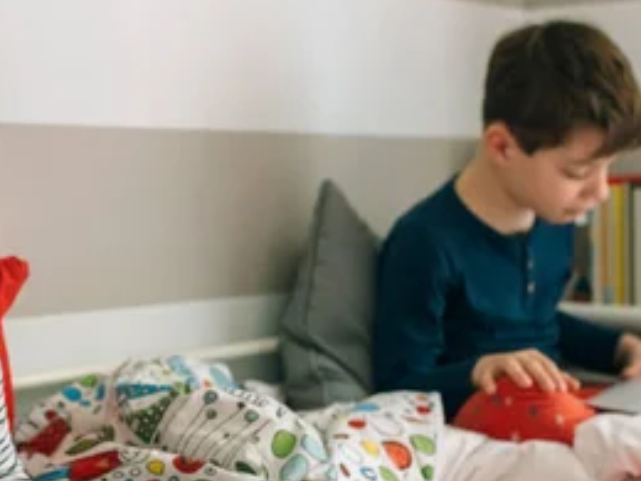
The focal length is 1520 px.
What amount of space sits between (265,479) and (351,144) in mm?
939

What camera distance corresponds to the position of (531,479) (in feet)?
5.97

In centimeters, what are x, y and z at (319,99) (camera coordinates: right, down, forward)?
(0, -22, 241)

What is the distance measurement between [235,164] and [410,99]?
47 cm

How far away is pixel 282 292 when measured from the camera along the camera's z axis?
236 cm

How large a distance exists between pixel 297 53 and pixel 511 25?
0.63 metres

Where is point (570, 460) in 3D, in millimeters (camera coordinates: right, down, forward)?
(295, 260, 1814)

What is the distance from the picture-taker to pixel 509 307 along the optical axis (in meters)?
2.26

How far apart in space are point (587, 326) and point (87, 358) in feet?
2.74

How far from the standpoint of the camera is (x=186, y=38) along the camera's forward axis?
7.09 feet

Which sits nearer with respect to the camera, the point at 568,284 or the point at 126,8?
the point at 126,8

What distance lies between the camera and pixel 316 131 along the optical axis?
7.92 ft

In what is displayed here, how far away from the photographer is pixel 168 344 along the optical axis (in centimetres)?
214

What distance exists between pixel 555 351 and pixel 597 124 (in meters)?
0.41

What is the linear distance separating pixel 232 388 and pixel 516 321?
0.58 metres

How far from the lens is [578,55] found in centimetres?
216

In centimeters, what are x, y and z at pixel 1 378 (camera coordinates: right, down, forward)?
(-33, 14, 153)

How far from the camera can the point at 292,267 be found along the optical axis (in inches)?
93.8

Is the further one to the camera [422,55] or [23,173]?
[422,55]

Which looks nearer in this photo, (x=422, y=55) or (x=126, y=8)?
(x=126, y=8)

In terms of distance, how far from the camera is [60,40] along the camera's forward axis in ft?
6.46
